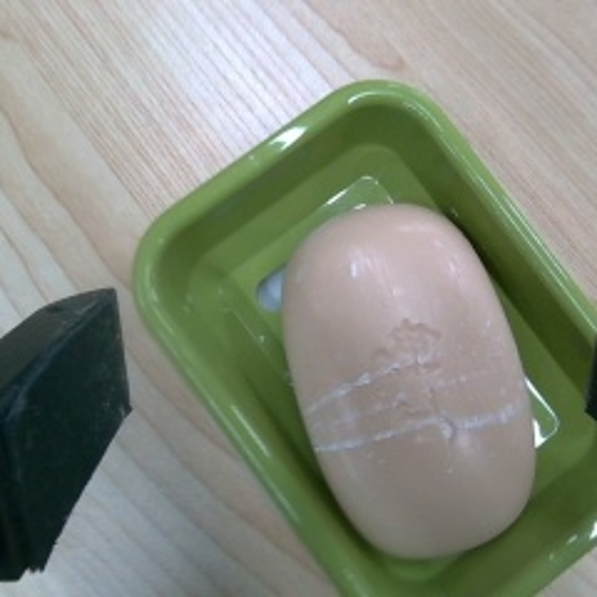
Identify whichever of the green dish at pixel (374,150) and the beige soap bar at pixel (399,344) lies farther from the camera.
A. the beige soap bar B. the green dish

B. the green dish

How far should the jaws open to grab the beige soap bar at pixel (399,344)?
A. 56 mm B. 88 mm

A. 56 mm

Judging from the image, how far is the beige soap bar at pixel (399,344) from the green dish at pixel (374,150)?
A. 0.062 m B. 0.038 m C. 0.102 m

A. 0.062 m

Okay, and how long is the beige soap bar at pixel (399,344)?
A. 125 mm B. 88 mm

B. 88 mm

